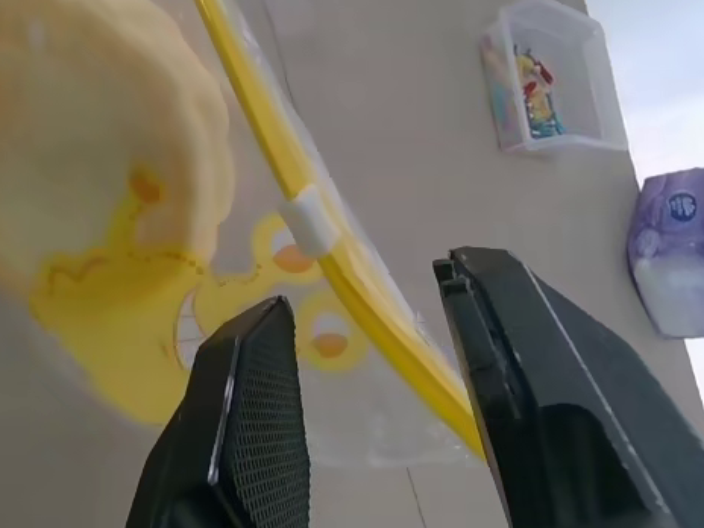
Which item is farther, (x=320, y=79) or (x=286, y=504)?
(x=320, y=79)

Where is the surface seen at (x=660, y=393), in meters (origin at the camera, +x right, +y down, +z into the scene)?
(0.032, 0.013, 0.063)

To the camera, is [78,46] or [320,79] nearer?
[78,46]

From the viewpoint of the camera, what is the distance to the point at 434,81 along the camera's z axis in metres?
0.383

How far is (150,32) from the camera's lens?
128 millimetres

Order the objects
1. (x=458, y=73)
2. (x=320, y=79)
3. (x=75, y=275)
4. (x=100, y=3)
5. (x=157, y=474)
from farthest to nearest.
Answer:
(x=458, y=73) → (x=320, y=79) → (x=75, y=275) → (x=100, y=3) → (x=157, y=474)

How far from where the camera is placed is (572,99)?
483 millimetres

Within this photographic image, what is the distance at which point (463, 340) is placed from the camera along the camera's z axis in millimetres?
73

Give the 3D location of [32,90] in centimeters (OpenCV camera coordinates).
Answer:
(-7.4, -4.0, 13.2)

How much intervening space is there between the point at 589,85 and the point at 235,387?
48.2cm

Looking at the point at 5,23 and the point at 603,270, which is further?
the point at 603,270

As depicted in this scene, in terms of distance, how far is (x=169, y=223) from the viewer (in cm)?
14.0

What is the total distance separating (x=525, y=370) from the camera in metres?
0.064

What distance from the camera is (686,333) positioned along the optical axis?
551mm

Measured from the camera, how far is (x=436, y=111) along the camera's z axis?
1.238 feet

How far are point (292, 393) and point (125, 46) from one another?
0.276ft

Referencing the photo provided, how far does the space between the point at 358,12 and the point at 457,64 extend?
0.098 metres

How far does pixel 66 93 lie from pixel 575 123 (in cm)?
43.0

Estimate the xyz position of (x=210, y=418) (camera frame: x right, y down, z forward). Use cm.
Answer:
(-1.6, 1.8, 6.8)

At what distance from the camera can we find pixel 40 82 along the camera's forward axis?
0.429 feet

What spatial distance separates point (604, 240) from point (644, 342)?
99mm

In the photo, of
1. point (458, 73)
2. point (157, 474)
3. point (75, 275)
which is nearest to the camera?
point (157, 474)
